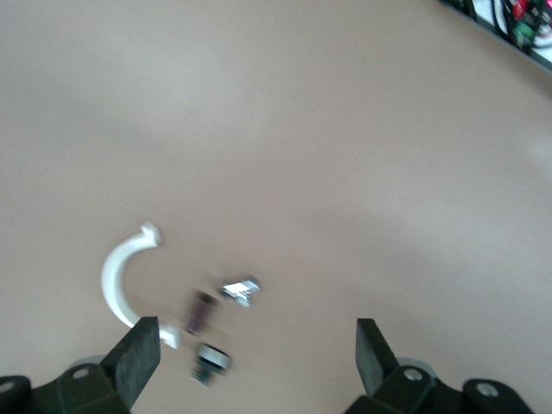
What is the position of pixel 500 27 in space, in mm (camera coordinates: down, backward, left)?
(-242, -436, -292)

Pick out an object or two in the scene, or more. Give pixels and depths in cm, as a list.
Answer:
- white curved clip (111, 276): 53.0 cm

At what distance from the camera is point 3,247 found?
534 millimetres

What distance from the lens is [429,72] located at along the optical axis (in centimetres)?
47.6

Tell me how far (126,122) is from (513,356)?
72.2cm

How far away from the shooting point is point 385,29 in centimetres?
46.8

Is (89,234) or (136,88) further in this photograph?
(89,234)

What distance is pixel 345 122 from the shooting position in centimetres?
49.1

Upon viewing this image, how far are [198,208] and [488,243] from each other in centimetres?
45.4

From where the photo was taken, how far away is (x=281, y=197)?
511 mm

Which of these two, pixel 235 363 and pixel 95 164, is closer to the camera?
pixel 95 164

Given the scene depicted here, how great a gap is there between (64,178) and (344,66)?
0.456m

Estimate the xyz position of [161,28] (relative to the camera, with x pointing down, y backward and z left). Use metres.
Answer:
(-0.261, -0.474, 0.167)

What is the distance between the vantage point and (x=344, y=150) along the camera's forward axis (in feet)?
1.631

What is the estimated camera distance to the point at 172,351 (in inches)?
21.93

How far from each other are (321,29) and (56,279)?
1.855 feet

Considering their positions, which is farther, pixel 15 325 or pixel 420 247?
pixel 15 325

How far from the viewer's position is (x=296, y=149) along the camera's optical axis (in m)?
0.499
